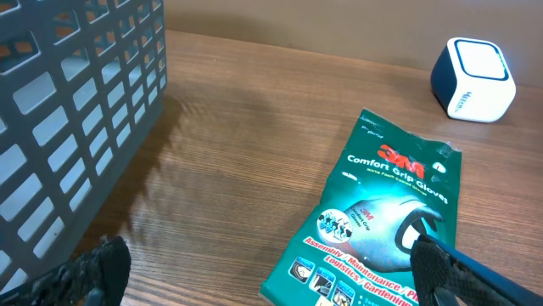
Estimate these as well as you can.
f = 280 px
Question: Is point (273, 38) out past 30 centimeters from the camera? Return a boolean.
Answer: true

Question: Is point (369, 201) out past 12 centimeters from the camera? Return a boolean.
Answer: true

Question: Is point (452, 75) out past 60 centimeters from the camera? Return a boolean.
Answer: false

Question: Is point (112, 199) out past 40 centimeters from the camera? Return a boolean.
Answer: false

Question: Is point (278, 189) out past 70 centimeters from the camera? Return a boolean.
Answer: false

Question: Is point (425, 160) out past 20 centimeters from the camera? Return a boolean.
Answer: true

